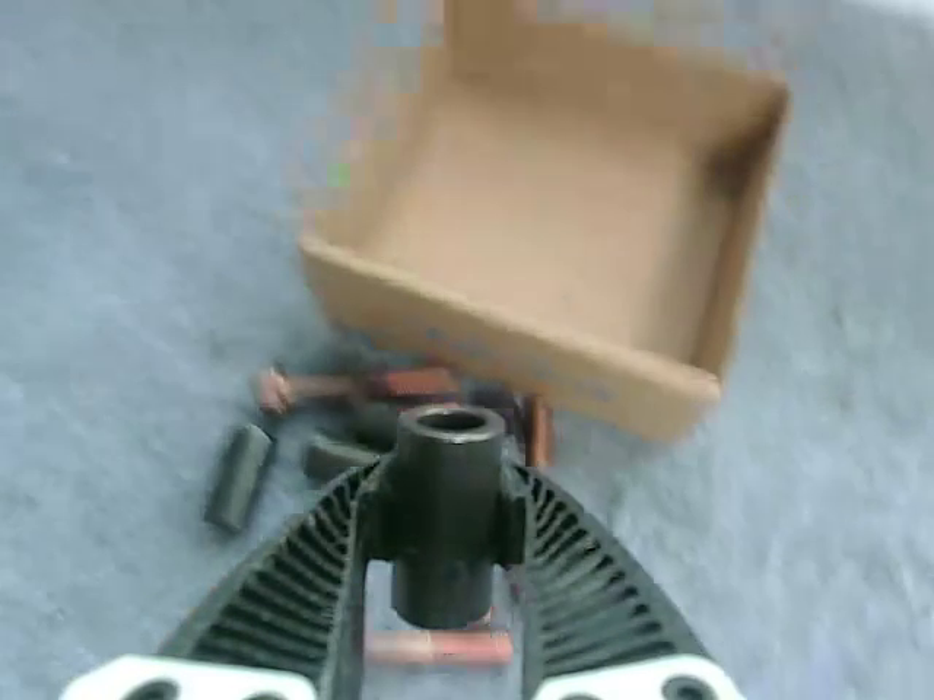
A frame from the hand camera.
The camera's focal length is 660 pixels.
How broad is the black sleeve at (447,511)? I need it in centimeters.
1.8 cm
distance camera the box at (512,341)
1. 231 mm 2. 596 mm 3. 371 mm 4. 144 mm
1
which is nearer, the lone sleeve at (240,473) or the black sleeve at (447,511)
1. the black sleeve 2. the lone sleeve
1
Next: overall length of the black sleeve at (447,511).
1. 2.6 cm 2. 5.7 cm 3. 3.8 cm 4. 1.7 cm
3
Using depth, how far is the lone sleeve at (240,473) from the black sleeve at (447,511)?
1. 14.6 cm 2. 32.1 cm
1
